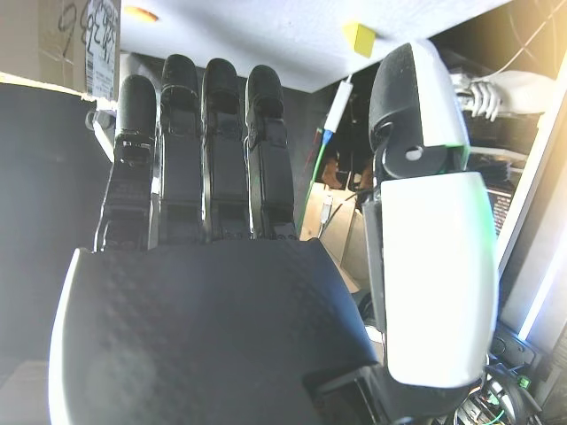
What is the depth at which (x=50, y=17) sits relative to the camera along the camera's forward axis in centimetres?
19.1

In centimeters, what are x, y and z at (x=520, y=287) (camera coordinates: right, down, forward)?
(32.9, 7.8, 42.0)

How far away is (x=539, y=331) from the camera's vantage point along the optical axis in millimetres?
392

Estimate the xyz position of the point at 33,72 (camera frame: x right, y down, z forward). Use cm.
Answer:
(-16.5, -10.2, 17.9)

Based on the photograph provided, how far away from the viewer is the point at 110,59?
301 mm

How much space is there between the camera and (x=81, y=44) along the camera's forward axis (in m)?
0.237

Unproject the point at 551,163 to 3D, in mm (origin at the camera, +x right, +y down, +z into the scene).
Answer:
(355, -96, 395)

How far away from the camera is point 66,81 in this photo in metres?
0.218

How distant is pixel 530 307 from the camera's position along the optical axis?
406mm

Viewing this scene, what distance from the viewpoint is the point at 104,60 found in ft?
0.937

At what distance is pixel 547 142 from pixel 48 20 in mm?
556

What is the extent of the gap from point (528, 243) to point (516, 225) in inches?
1.24

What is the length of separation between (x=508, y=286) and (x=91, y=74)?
0.581m

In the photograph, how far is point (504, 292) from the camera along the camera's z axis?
0.441 meters

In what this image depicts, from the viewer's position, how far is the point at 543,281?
15.47 inches
